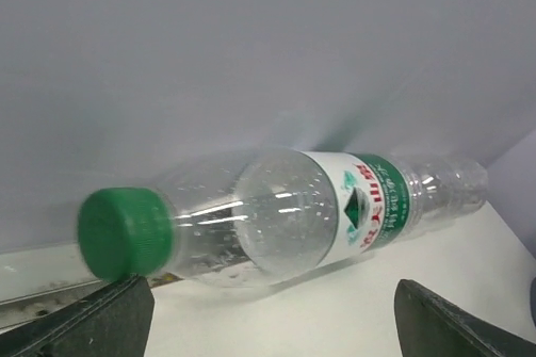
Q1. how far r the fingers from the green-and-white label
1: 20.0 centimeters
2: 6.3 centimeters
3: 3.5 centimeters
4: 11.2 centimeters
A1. 4

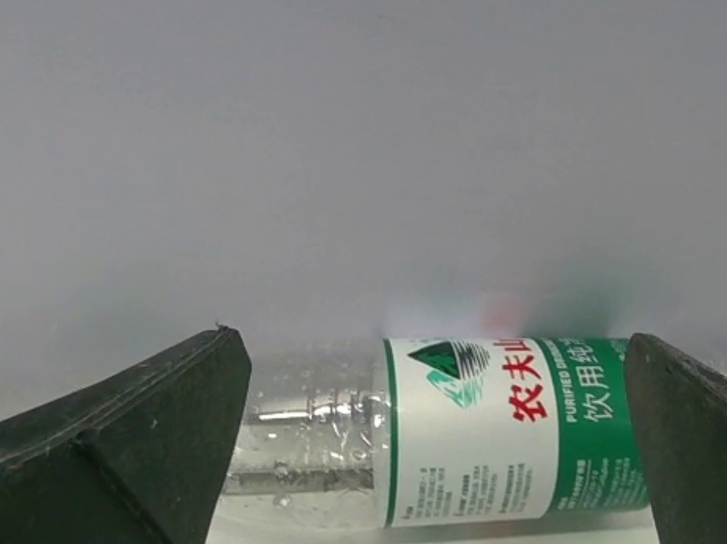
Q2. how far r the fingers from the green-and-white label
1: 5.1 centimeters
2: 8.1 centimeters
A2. 2

